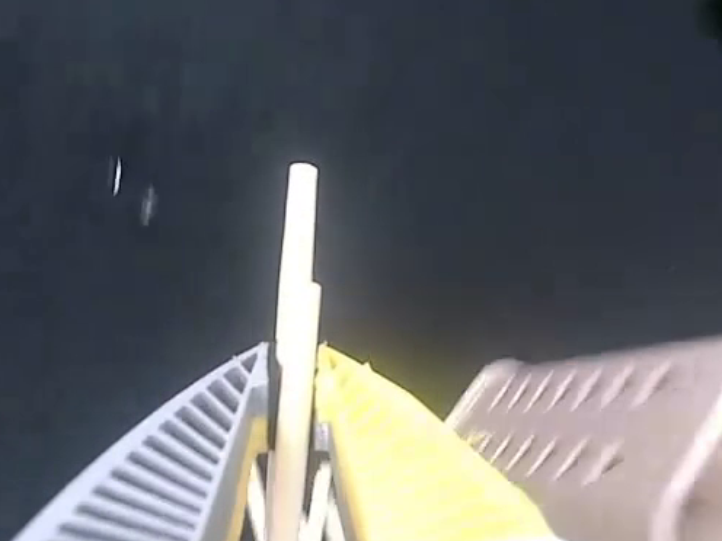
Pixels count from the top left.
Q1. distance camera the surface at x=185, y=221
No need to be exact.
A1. The distance from the camera to the surface at x=185, y=221 is 283 mm.

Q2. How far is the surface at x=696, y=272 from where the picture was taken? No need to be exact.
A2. From where the picture was taken, the surface at x=696, y=272 is about 335 mm away.

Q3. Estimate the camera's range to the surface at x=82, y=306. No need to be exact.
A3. In camera coordinates, the surface at x=82, y=306 has a depth of 268 mm.

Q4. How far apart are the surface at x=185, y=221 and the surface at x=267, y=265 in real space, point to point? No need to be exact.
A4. Measured in 3D, the distance from the surface at x=185, y=221 to the surface at x=267, y=265 is 39 mm.

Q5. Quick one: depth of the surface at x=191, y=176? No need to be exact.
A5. The range from the camera to the surface at x=191, y=176 is 287 mm.

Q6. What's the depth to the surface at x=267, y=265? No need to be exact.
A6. The surface at x=267, y=265 sits 287 mm from the camera.

